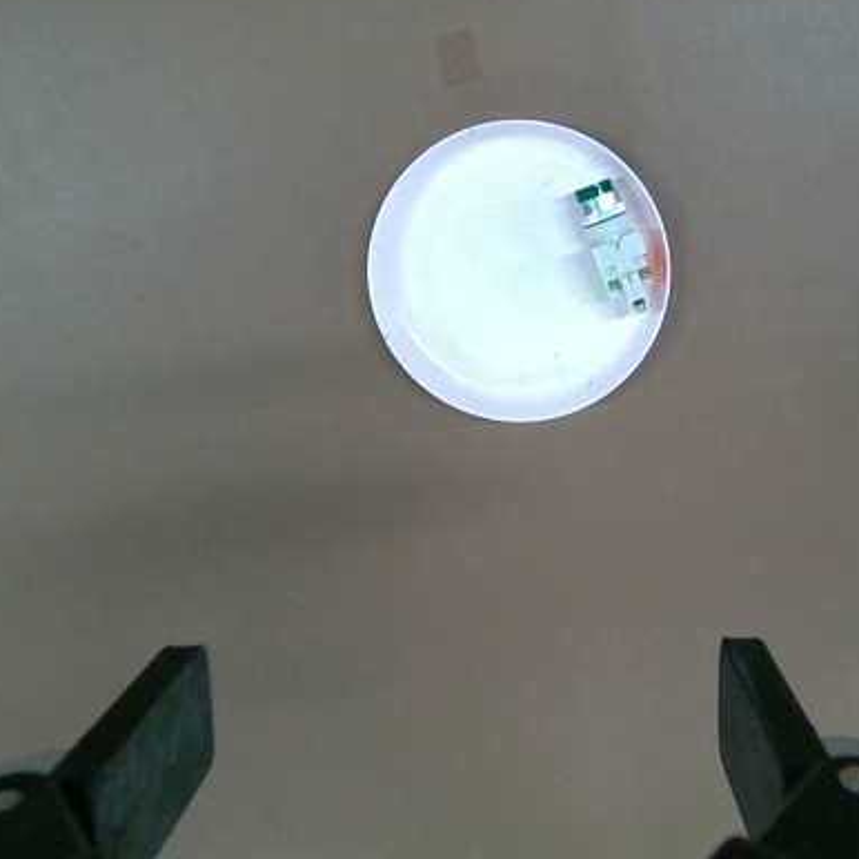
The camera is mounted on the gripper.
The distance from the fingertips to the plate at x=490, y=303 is 39.2 cm.
